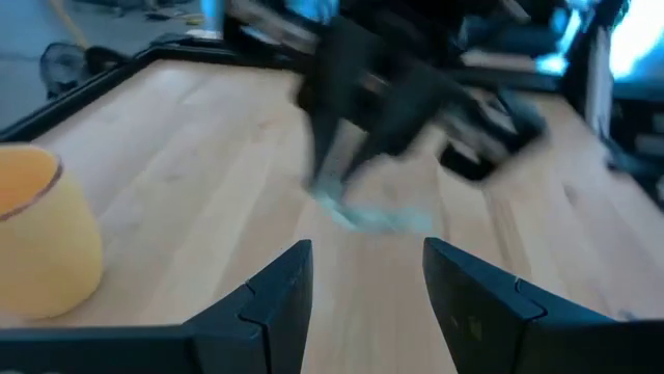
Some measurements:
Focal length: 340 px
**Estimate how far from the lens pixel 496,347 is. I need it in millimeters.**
67 mm.

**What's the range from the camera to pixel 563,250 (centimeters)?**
30.5 cm.

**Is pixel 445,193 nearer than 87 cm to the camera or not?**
Yes.

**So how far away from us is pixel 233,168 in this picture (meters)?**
0.378 m.

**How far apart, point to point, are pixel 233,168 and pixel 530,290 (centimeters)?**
34.8 cm.

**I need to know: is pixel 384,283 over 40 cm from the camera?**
No.

